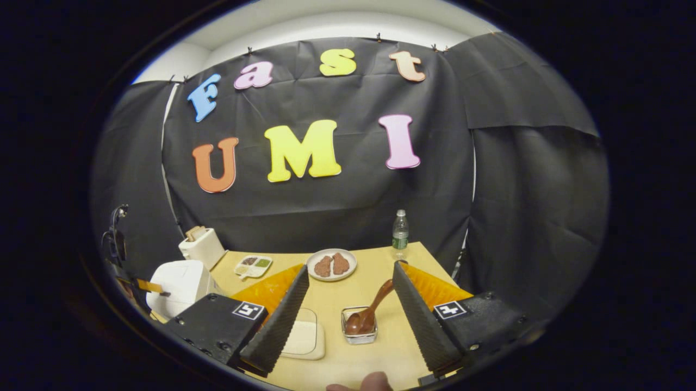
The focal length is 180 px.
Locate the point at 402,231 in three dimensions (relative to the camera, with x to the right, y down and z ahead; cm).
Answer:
(19.0, 12.7, 59.4)

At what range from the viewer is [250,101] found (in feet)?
2.264

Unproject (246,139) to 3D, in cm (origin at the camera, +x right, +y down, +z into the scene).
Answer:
(-51.5, -34.5, 72.5)

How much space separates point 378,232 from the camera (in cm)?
84.1

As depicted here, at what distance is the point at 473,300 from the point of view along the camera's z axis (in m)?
0.063

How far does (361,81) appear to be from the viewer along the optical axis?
2.454ft

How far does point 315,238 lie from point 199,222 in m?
0.713

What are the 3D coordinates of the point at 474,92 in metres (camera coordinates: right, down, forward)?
(0.759, -0.734, 0.647)

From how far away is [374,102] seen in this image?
771 millimetres

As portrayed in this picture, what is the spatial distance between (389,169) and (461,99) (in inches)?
30.69

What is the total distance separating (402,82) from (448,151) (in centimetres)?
52.4

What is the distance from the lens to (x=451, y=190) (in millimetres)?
831

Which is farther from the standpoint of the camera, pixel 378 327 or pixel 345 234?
pixel 345 234

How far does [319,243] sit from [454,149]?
36.12 inches

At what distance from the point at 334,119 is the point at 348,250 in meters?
0.734

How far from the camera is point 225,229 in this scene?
0.765 metres

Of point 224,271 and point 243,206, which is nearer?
point 224,271

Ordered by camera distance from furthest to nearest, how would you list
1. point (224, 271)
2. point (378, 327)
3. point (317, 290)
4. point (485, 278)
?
point (485, 278), point (224, 271), point (317, 290), point (378, 327)

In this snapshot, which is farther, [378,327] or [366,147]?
[366,147]

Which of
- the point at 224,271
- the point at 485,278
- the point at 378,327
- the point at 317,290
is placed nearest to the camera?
the point at 378,327

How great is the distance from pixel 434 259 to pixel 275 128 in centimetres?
96.5

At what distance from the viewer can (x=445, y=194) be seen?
0.833m

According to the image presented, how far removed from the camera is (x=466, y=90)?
0.710 metres
